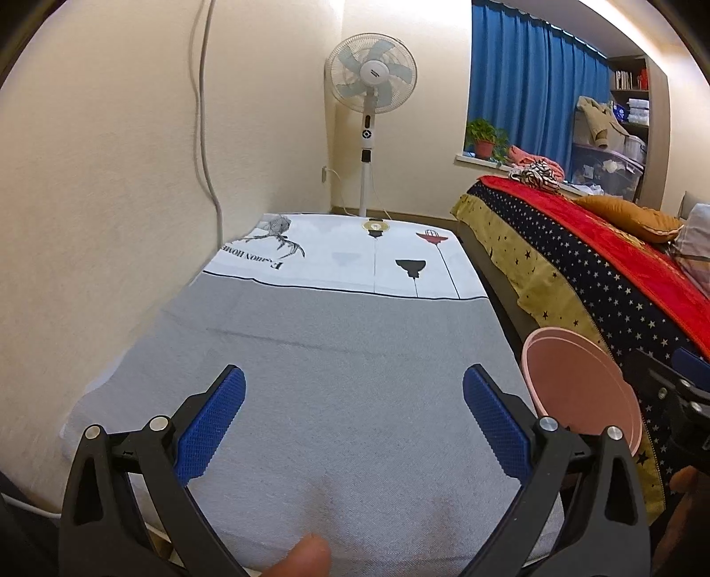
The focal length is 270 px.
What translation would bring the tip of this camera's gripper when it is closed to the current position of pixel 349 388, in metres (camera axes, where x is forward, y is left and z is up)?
(0.132, 0.005, -0.064)

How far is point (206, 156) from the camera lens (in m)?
0.37

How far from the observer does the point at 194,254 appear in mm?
394

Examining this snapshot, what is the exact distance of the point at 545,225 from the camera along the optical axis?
0.56 metres

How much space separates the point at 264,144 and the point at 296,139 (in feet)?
0.91

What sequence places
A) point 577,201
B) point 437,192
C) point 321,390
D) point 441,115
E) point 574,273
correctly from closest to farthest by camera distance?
1. point 321,390
2. point 574,273
3. point 577,201
4. point 441,115
5. point 437,192

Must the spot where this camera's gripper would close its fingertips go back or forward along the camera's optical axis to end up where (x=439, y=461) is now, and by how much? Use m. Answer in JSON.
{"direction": "forward", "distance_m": 0.062}

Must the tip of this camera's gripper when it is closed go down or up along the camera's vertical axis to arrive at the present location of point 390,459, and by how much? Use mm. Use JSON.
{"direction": "down", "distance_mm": 107}

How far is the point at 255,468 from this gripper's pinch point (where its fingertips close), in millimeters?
147

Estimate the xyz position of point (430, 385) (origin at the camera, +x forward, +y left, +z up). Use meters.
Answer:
(0.268, -0.080, -0.100)

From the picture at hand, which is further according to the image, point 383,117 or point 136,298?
point 383,117

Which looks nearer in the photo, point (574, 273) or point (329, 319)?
point (329, 319)

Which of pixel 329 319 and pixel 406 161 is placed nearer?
pixel 329 319

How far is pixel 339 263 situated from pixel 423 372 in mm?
267

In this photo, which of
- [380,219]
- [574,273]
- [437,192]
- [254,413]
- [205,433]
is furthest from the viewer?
[437,192]

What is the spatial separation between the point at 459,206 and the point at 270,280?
1.10m

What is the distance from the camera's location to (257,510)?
147mm

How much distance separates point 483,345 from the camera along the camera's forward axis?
0.32 m

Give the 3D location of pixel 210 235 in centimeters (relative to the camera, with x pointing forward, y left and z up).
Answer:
(43.7, 26.0, 9.9)

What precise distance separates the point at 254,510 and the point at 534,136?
2.77 m

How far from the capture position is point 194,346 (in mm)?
284

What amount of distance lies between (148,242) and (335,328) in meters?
0.28

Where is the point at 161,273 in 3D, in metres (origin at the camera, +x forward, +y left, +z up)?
(0.316, 0.273, 0.023)

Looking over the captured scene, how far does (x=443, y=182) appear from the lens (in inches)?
61.23

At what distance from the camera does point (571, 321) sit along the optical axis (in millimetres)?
427

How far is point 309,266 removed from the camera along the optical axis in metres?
0.48

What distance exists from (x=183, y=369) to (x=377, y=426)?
21.7cm
